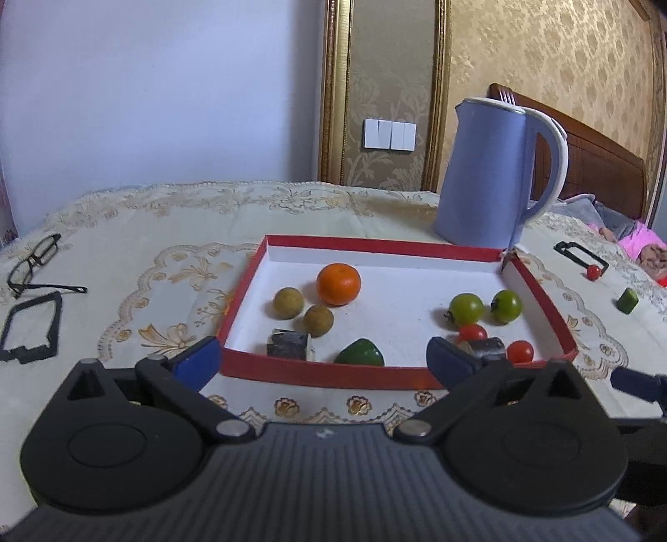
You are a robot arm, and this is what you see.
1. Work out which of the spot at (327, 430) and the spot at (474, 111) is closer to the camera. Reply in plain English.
Checking the spot at (327, 430) against the spot at (474, 111), the one with less depth is the spot at (327, 430).
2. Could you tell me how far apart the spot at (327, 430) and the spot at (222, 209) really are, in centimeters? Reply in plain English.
The 3D distance between the spot at (327, 430) and the spot at (222, 209) comes to 49.9 cm.
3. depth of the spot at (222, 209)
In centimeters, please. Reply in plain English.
The distance between the lens and the spot at (222, 209) is 50.9 cm.
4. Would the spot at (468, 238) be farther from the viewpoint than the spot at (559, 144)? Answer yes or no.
yes
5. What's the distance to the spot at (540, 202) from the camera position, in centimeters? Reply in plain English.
Looking through the camera, the spot at (540, 202) is about 35.9 cm away.
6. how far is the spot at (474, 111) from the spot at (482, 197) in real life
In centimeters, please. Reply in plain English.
The segment joining the spot at (482, 197) and the spot at (474, 111) has a length of 12.5 cm.
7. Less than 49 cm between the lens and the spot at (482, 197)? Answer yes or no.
yes
